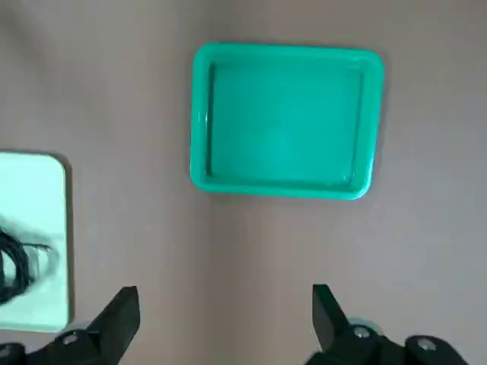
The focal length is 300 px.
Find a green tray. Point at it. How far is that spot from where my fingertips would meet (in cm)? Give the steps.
Where the fingertips would meet: at (228, 286), depth: about 15.6 cm
Green tray: at (285, 119), depth: about 55.1 cm
Forward = object depth - fingertip depth = 55.1 - 15.6 = 39.5 cm
Right of the fingertips: about 8.6 cm
Down from the fingertips: about -17.6 cm
Total distance = sqrt(forward^2 + right^2 + down^2) = sqrt(39.5^2 + 8.6^2 + (-17.6)^2) = 44.1 cm
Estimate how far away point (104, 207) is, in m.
0.594
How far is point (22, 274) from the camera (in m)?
0.589
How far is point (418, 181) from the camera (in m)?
0.557
